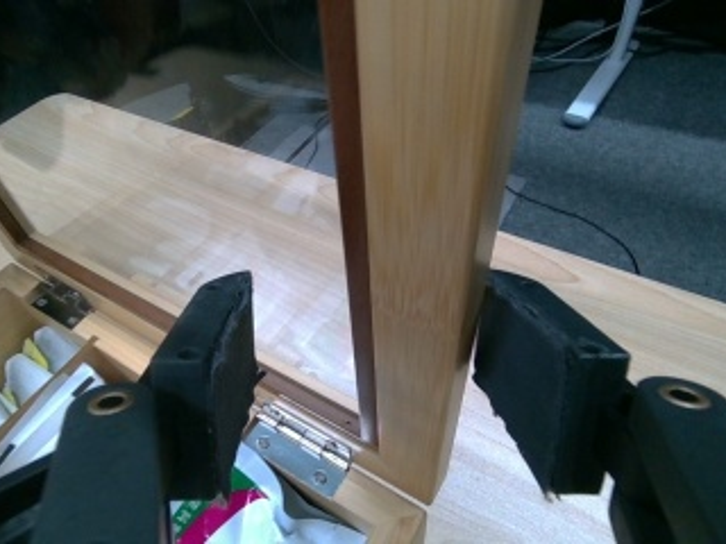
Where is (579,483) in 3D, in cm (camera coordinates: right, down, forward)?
(3.3, 3.3, 7.8)

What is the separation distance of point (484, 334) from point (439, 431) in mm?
26

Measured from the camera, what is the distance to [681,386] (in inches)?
2.75

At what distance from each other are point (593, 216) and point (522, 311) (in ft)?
4.221

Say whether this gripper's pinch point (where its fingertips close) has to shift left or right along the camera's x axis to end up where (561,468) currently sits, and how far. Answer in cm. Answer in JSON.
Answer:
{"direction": "right", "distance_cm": 3.0}

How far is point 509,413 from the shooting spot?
8.9 centimetres

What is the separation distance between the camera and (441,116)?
0.205 feet

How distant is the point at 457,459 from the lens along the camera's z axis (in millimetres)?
235

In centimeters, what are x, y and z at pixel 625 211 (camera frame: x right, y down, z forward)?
(63.4, -14.7, 124.6)

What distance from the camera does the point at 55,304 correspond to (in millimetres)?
217

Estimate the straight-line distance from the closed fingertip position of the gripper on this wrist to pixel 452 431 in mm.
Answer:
41

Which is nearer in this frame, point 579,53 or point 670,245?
point 670,245

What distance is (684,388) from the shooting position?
0.228 ft

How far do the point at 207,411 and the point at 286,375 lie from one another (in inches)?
3.96

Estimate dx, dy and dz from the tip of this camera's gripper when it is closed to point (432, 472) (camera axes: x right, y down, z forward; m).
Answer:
(0.018, 0.048, 0.023)

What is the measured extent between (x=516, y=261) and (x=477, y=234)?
25.0cm

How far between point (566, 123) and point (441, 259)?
62.76 inches

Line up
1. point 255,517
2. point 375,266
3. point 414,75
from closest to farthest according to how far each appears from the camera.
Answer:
point 414,75 < point 375,266 < point 255,517

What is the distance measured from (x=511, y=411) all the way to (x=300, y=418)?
0.098m

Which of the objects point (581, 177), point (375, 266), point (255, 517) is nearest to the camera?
point (375, 266)

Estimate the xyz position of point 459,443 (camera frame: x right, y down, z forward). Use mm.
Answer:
(46, 82, 239)

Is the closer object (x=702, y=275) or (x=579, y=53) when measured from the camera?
(x=702, y=275)

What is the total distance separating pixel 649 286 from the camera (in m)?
0.293

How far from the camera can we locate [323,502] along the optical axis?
0.530ft

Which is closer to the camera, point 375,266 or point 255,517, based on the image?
point 375,266

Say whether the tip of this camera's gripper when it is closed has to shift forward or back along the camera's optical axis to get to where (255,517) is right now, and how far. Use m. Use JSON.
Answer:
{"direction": "forward", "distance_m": 0.052}

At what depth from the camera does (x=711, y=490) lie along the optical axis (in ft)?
0.177
